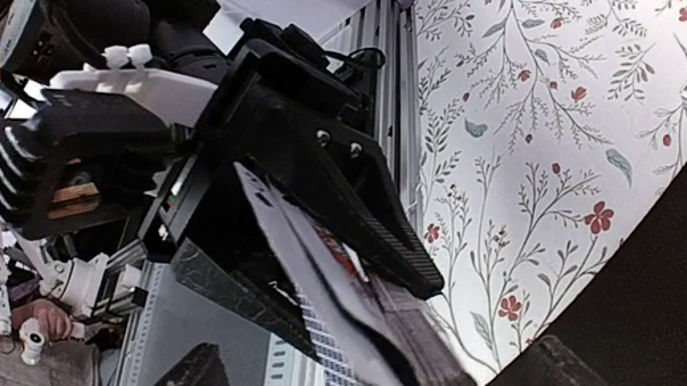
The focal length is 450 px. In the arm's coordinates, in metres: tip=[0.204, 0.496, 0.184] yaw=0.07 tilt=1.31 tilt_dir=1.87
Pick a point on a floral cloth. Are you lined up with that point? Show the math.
Floral cloth: at (557, 61)
Going straight down, the gripper lands at: (375, 367)
Gap right in the image ≈ 0.051 m
Gap up in the image ≈ 0.242 m
Image right, in the arm's axes = (cos(yaw), sin(yaw)) = (cos(0.07), sin(0.07)) = (0.998, 0.070)
Image up, in the arm's axes = (-sin(yaw), cos(yaw)) = (-0.070, 0.998)
Move = gap right · image right + gap up · image up = 0.051 · (0.998, 0.070) + 0.242 · (-0.070, 0.998) = (0.034, 0.245) m
New position = tip + move = (0.204, 0.496) + (0.034, 0.245) = (0.238, 0.741) m
Length of the move = √(0.034² + 0.245²) = 0.247 m
Lined up (within 0.02 m)? 0.247 ≥ 0.02, so no
